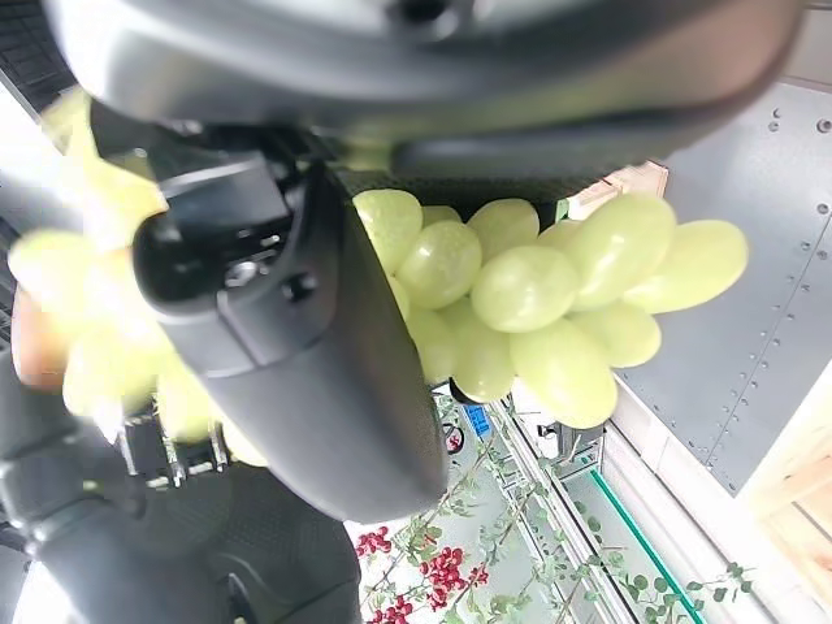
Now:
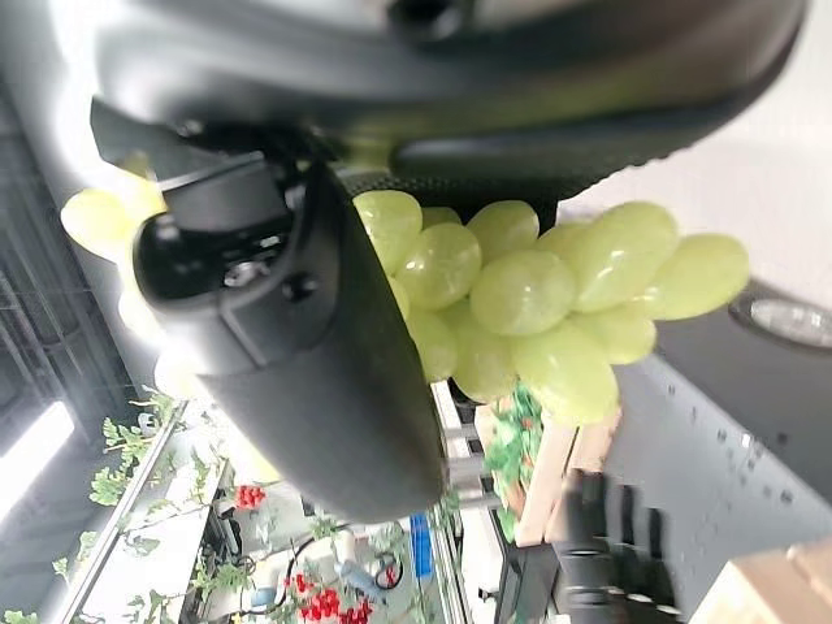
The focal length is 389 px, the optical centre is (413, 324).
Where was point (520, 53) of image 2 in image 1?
on the gripper
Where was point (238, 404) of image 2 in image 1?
on the gripper
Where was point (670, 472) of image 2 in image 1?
[748, 204]
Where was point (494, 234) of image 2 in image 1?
moved
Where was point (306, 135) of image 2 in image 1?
on the gripper
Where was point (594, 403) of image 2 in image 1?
moved
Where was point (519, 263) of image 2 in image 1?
moved
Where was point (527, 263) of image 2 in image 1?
moved
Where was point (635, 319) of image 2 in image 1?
moved
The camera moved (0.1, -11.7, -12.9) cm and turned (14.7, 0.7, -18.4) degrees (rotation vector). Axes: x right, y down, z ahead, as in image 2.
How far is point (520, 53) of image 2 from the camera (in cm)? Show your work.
In image 1: it moves with the camera, so can't triangulate
Depth: about 4.1 cm
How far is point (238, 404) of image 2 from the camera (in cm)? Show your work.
In image 1: it moves with the camera, so can't triangulate
Depth: about 5.6 cm
